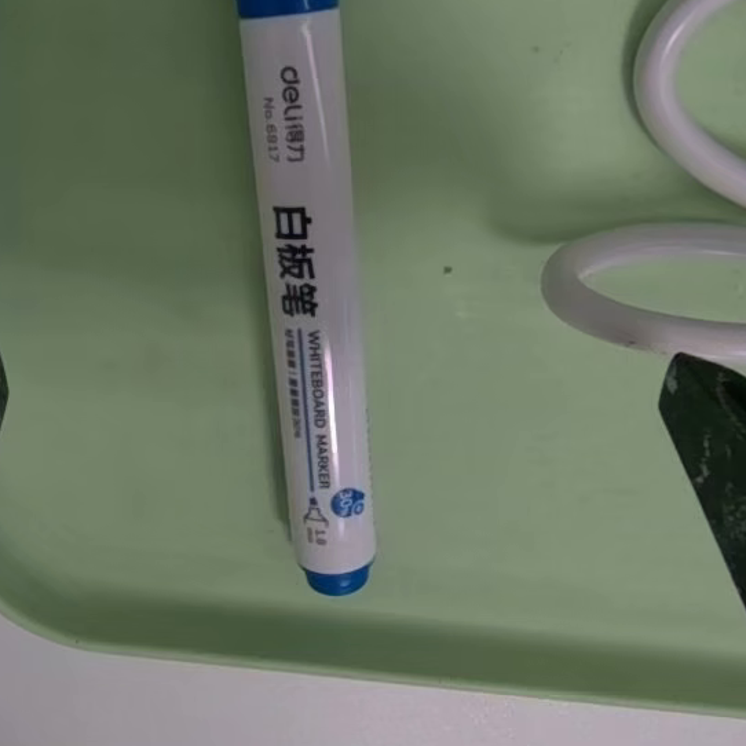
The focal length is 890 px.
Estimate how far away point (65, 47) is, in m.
0.145
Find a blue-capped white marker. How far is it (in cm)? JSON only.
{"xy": [302, 48], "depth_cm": 13.2}
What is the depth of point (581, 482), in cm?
18.3
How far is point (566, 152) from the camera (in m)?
0.154
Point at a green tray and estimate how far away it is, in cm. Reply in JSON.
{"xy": [547, 592], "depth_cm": 19.4}
